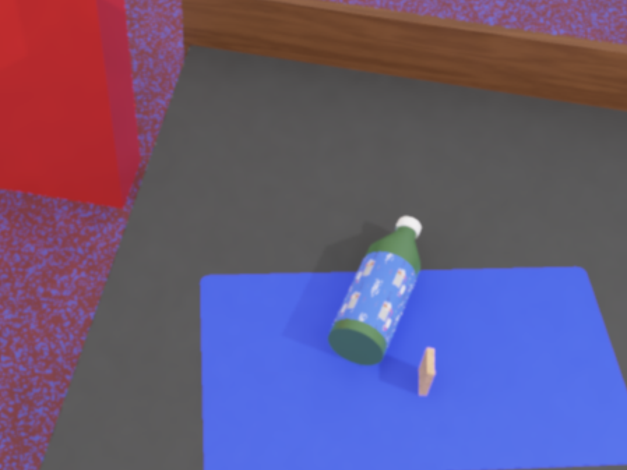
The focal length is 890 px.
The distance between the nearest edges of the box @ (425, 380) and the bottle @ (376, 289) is 0.041 m.
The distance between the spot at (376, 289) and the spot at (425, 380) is 0.118 m.
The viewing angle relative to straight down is 39 deg.
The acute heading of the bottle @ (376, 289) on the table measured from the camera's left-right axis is 68 deg.
